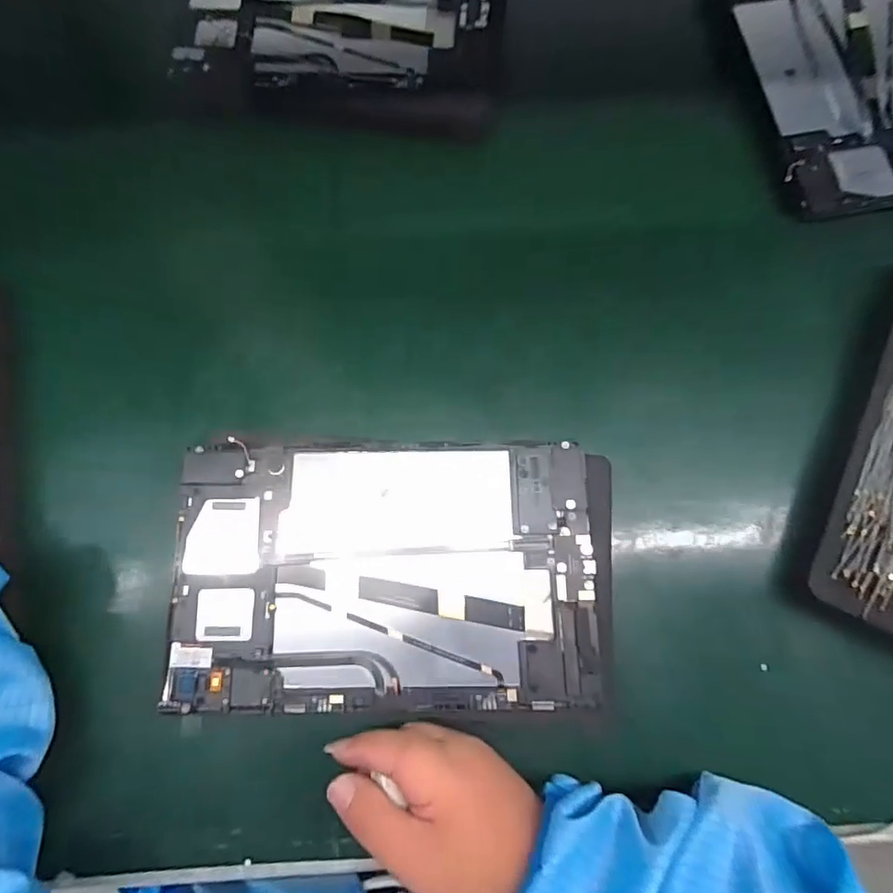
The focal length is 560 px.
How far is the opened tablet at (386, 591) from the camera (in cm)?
32.2
